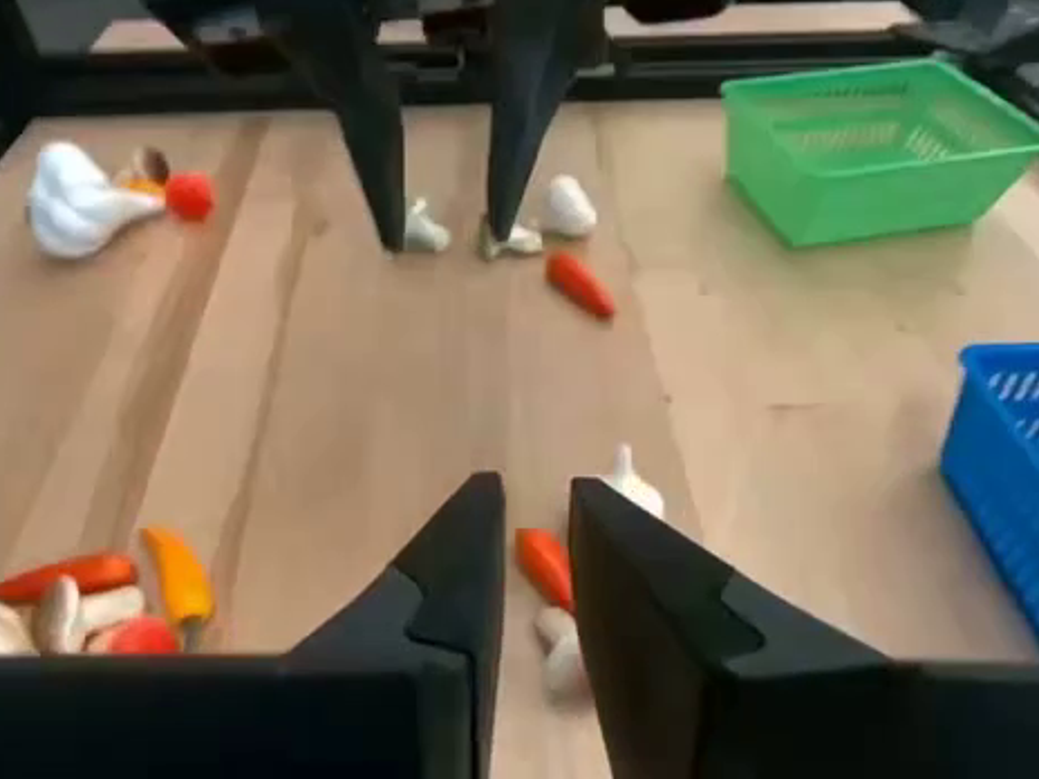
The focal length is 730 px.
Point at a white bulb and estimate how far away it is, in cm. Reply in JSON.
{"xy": [572, 218], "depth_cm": 41.9}
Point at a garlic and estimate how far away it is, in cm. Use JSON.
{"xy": [83, 209], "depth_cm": 40.1}
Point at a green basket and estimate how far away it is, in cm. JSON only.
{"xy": [836, 121], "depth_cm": 47.4}
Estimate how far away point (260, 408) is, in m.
0.344
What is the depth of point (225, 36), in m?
0.242
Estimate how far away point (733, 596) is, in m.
0.069
